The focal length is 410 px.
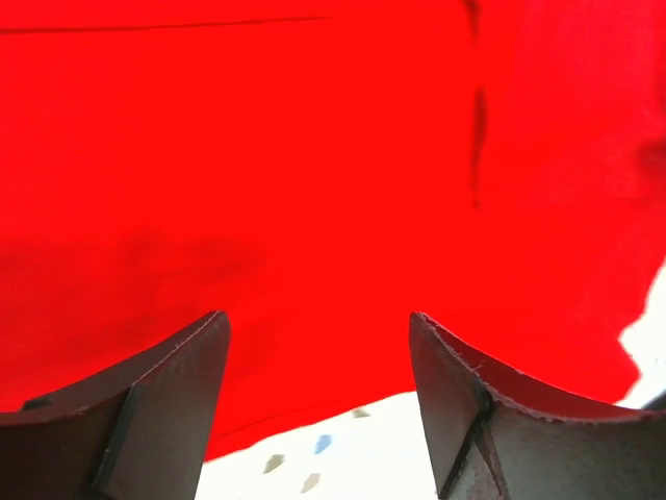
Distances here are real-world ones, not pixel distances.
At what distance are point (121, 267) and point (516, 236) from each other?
252mm

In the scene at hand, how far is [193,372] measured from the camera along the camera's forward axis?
11.0 centimetres

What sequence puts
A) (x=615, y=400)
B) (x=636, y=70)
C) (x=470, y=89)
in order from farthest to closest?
(x=615, y=400)
(x=636, y=70)
(x=470, y=89)

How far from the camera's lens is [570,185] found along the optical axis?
0.302 meters

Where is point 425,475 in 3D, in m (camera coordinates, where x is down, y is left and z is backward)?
(0.161, -0.062, -0.292)

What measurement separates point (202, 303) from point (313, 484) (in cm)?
14.0

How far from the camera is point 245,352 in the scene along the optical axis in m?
0.229

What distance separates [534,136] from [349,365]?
202 mm

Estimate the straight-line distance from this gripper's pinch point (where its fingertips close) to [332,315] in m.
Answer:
0.099

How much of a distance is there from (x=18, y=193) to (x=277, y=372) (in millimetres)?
156

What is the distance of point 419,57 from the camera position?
0.239 m

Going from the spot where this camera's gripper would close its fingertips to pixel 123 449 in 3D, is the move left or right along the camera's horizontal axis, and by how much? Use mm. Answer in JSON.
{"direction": "left", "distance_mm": 32}

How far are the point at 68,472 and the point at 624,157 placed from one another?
386 mm

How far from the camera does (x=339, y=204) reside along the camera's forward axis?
236 mm

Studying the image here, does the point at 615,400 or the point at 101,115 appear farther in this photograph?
the point at 615,400

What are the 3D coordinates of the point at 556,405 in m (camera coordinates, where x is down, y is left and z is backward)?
(0.025, -0.036, -0.066)

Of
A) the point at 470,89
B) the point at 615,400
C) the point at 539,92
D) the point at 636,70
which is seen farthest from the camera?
the point at 615,400

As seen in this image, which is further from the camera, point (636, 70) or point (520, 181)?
point (636, 70)

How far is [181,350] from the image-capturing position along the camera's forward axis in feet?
0.338

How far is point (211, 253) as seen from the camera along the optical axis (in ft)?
0.705

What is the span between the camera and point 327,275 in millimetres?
241

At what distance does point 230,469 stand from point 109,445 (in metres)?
0.190

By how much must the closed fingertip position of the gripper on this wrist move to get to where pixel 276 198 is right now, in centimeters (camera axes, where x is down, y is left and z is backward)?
(-5.5, 2.7, -7.5)

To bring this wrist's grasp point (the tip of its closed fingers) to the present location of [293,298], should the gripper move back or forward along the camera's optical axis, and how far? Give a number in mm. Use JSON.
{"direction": "forward", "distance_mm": 87}

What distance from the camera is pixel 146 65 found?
0.190 meters

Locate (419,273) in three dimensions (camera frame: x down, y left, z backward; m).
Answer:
(0.013, -0.052, -0.264)

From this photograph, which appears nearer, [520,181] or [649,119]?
[520,181]
